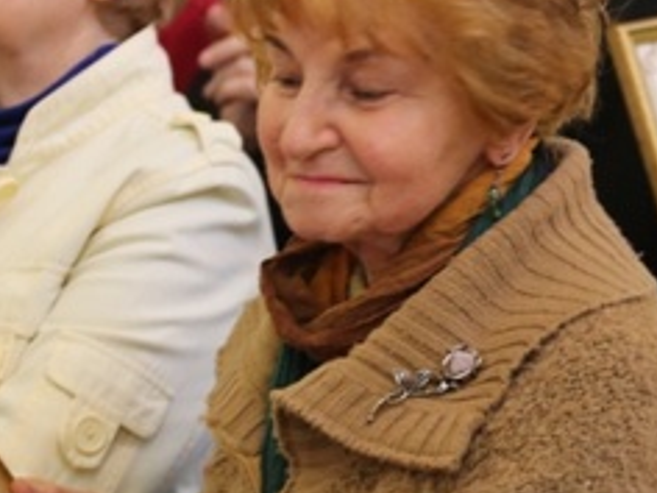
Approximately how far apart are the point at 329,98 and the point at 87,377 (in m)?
0.66

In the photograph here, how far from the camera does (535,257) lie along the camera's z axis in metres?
2.36

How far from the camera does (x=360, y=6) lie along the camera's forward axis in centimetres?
232

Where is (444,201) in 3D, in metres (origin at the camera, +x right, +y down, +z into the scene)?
(0.10, -0.04, 2.41)

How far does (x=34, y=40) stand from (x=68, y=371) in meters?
0.43

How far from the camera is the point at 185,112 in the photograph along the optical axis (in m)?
3.12

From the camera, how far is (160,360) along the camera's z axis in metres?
2.96

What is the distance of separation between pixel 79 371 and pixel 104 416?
2.2 inches

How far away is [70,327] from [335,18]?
0.73 metres

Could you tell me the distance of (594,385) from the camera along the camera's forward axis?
225 centimetres

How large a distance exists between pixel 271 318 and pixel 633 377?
419mm

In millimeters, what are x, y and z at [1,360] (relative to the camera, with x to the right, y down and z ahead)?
(-355, 124, 2949)

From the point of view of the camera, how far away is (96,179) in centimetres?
303

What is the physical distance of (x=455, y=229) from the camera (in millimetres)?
2401

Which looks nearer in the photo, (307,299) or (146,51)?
(307,299)

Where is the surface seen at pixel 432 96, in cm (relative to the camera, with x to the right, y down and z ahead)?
(9, -13, 236)

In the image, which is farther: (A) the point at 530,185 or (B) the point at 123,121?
(B) the point at 123,121

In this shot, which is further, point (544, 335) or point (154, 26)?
point (154, 26)

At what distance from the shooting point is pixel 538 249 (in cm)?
237

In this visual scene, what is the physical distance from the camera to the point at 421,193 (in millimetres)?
2382

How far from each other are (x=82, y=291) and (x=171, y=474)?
23cm
